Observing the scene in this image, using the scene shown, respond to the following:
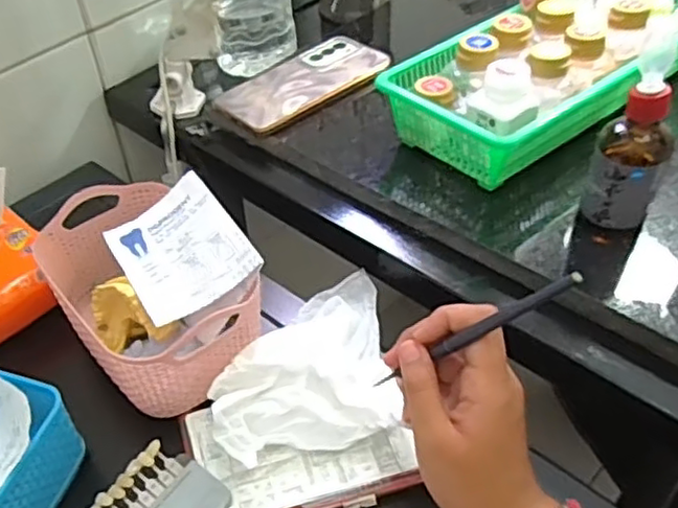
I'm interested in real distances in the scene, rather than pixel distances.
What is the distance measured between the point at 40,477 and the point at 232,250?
18.5 centimetres

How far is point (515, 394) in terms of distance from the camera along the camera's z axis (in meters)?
0.36

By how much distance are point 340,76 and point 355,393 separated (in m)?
0.32

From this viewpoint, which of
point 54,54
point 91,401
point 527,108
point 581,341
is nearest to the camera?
point 581,341

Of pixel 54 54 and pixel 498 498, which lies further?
pixel 54 54

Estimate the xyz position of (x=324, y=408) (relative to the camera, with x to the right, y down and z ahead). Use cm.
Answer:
(-1.1, 9.9, 43.4)

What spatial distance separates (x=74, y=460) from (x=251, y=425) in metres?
0.12

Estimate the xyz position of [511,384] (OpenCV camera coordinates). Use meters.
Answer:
(0.086, 0.067, 0.360)

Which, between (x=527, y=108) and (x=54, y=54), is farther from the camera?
(x=54, y=54)

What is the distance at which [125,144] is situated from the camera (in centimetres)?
74.4

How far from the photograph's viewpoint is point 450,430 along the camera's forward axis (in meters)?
0.36

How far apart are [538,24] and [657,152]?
16.5cm

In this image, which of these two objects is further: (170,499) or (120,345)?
(120,345)

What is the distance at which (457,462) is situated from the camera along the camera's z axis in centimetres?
35.5

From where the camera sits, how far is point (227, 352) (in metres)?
0.45

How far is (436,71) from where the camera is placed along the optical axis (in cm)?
55.1

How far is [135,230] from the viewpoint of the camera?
491mm

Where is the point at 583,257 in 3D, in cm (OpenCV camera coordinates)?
(16.6, 0.4, 50.0)

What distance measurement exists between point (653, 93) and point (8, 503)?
1.452 feet

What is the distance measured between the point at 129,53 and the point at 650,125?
50.3cm

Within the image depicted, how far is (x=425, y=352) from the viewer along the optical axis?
14.79 inches

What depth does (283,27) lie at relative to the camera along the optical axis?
0.69 m

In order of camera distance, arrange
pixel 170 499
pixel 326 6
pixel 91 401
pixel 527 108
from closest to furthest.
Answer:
pixel 170 499 < pixel 527 108 < pixel 91 401 < pixel 326 6
